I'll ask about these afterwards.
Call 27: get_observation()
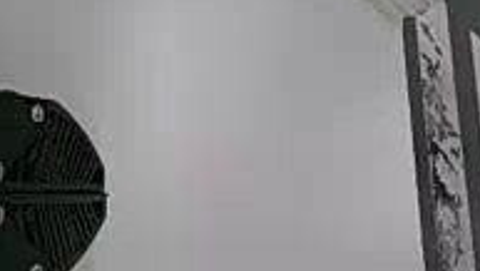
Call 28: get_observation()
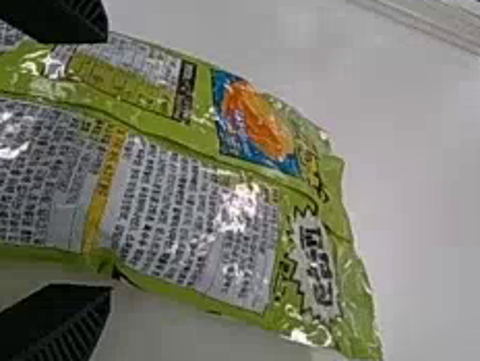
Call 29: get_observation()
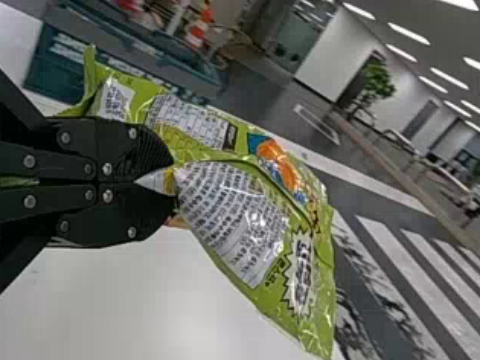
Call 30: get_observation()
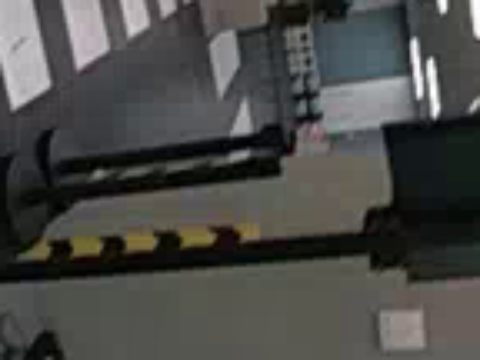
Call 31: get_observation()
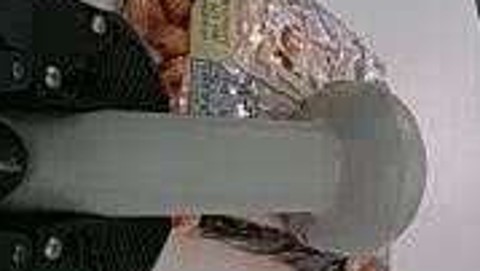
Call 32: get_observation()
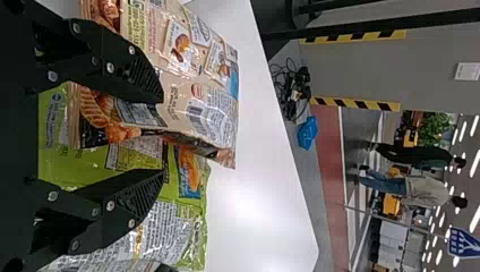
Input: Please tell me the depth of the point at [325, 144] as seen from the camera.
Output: 341.9 centimetres
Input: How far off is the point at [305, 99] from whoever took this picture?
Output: 227.4 centimetres
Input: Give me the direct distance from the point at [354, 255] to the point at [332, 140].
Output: 440.3 centimetres
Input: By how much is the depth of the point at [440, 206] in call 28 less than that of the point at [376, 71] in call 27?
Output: 11.4 centimetres
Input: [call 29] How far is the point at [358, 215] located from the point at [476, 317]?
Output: 146.0 centimetres
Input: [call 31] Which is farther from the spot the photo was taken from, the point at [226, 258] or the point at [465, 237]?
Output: the point at [465, 237]
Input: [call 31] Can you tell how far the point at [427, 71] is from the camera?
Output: 55.4 centimetres
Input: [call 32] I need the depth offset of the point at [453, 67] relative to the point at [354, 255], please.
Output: -475.2 centimetres
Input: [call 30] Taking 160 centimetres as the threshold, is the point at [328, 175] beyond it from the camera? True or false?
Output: true
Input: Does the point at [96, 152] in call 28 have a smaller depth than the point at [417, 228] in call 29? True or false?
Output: true
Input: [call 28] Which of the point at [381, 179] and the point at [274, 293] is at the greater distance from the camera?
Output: the point at [381, 179]
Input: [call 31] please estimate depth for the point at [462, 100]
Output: 59.0 centimetres
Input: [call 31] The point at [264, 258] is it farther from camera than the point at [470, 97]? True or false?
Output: false
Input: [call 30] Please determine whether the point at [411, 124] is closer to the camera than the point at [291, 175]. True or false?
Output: true
